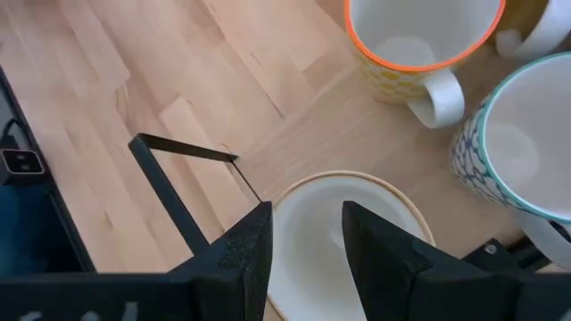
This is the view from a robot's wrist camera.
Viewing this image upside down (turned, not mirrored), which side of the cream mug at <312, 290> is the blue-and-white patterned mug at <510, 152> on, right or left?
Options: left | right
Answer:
left
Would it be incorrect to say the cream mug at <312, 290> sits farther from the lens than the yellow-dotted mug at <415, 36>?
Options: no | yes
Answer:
yes
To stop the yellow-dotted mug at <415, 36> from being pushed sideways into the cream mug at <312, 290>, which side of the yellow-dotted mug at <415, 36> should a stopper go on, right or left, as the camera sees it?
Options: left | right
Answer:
left
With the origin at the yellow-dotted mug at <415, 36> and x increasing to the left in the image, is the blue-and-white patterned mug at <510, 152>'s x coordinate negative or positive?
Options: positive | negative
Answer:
negative
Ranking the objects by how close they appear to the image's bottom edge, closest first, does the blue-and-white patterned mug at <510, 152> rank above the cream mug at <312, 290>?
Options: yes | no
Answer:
no
